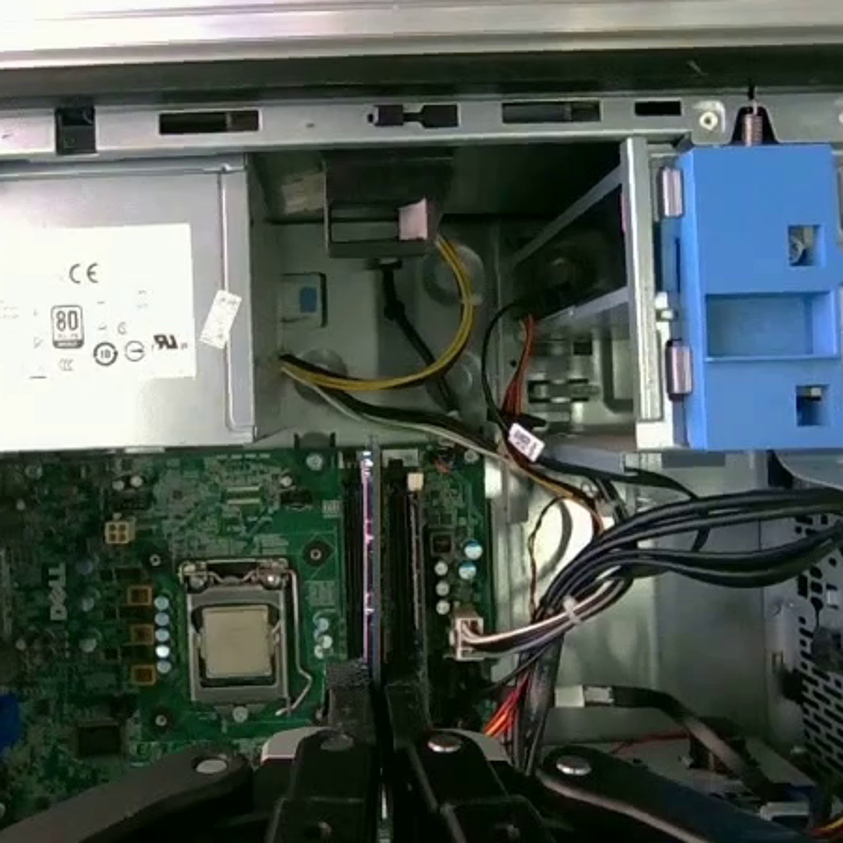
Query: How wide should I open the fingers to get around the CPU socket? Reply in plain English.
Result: The estimated width of the CPU socket is 1.8 inches.
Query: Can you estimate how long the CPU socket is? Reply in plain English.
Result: In real life, the CPU socket is about 2.6 inches long.
